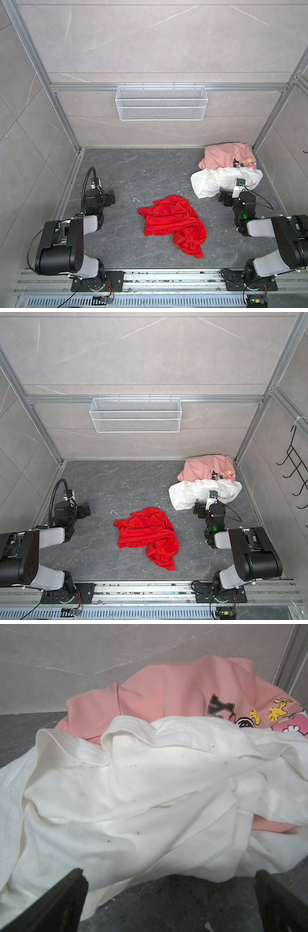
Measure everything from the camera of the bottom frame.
The crumpled white fabric garment at (148, 797): how far in front of the fingers, along the direction the hand points (centimetres)?
=> 4.7
How far must the arm move sideways so the gripper is aligned with the crumpled white fabric garment at (148, 797) (centimetres)?
=> left by 1.5
Tell me the up/down offset of the crumpled white fabric garment at (148, 797) relative to the end effector's line of sight in the wrist image. Measure in centimetres.
=> up by 1.7
